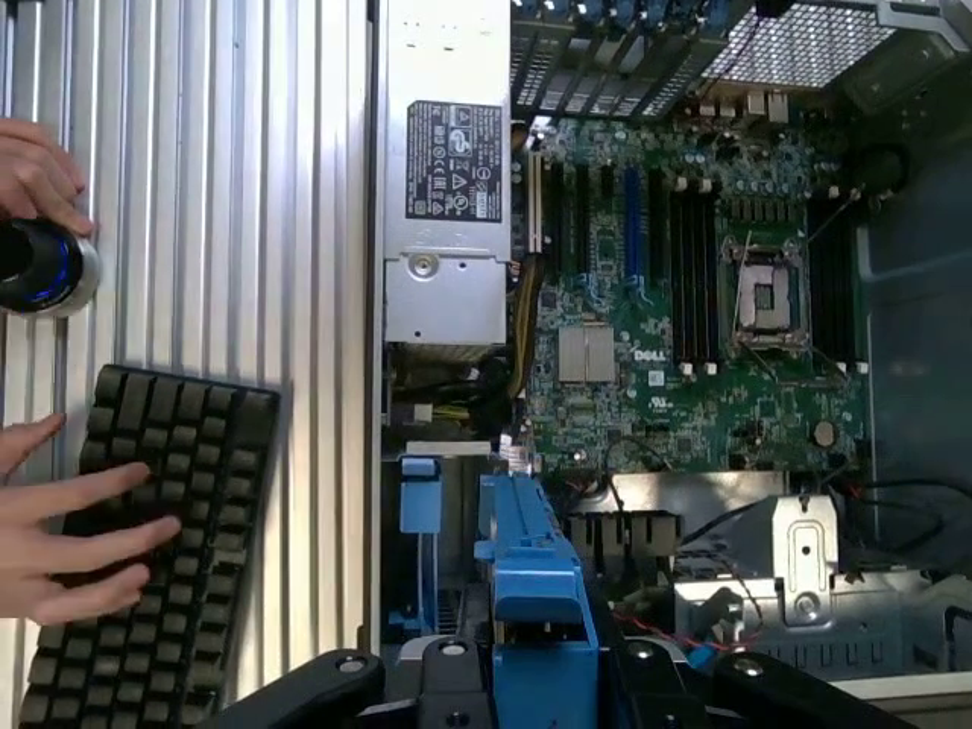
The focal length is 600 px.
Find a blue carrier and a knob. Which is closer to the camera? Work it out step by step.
Blue carrier: at (532, 583), depth: about 11.0 cm
Knob: at (38, 266), depth: about 38.8 cm
Comparison: 11.0 < 38.8
Closer to the camera: blue carrier
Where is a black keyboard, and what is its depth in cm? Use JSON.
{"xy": [154, 549], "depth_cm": 39.7}
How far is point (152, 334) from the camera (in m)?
0.440
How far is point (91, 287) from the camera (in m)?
0.433
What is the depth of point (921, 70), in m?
0.409
